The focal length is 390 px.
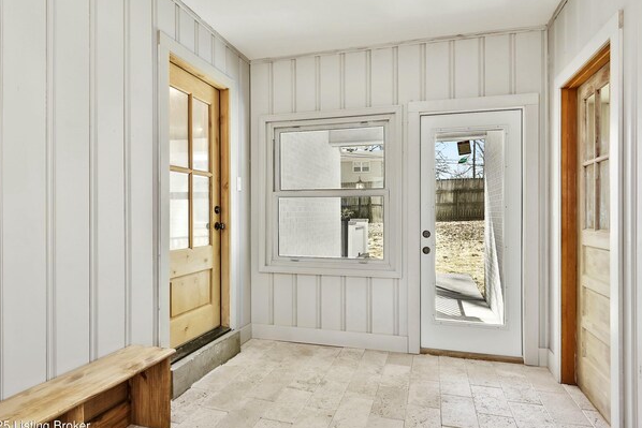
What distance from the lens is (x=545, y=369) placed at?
2.87 m

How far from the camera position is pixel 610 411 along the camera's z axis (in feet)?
6.82

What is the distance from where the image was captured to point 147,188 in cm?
232

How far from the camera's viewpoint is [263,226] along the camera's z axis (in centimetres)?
356

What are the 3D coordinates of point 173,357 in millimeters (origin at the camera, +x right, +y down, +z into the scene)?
(-964, 940, 2535)

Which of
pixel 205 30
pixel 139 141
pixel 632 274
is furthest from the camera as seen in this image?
pixel 205 30

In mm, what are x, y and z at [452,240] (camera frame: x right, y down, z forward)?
(1039, 213, 3116)

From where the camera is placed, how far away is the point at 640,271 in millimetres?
1659

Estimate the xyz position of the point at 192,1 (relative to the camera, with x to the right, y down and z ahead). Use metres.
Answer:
(-0.85, -1.41, 2.61)

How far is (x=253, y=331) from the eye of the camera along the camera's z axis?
3579 mm

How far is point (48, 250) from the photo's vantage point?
172 centimetres

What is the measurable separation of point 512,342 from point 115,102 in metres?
3.16

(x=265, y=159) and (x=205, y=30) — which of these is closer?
(x=205, y=30)

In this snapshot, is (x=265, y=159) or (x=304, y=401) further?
(x=265, y=159)

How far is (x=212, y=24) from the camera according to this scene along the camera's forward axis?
2915mm

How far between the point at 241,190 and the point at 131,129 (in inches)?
51.1

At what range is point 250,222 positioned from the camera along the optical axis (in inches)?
141

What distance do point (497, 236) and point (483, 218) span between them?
0.17 m

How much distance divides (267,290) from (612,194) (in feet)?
8.63

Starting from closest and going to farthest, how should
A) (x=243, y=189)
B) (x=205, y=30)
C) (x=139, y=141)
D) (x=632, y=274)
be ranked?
1. (x=632, y=274)
2. (x=139, y=141)
3. (x=205, y=30)
4. (x=243, y=189)

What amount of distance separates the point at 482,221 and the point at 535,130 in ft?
2.53

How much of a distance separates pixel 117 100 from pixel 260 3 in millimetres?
1186

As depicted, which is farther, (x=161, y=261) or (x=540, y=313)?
(x=540, y=313)
